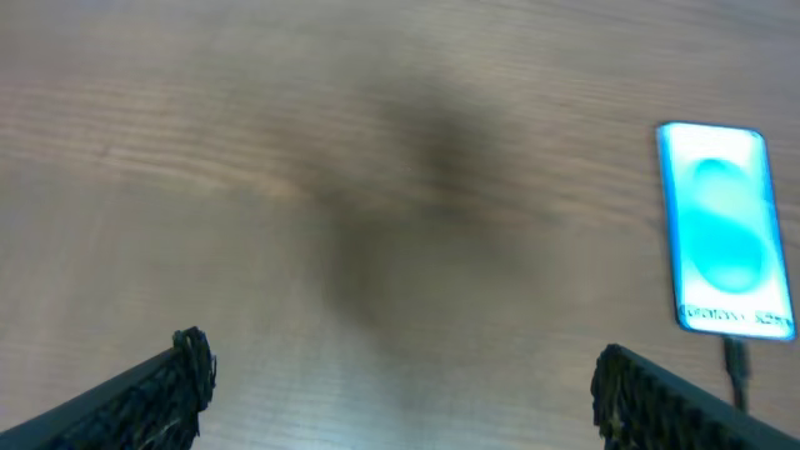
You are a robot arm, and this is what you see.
(1) How far ahead, along the approach direction, is the phone from the gripper fingers?
A: 8 cm
B: 4 cm
C: 40 cm
D: 18 cm
Solution: D
(2) How far across, left or right, is the phone from the jaws?
A: 23 cm to the left
B: 23 cm to the right
Solution: B
